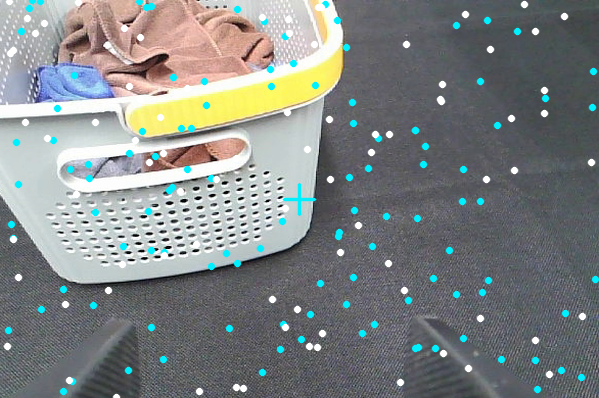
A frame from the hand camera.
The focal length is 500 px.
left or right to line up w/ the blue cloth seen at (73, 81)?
Left
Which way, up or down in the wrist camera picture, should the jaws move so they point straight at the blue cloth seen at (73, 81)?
Up
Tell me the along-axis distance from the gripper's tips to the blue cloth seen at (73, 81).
Approx. 40.2 cm
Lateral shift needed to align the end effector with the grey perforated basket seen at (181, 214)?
6.1 cm to the left
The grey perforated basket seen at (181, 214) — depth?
Approx. 36.8 cm
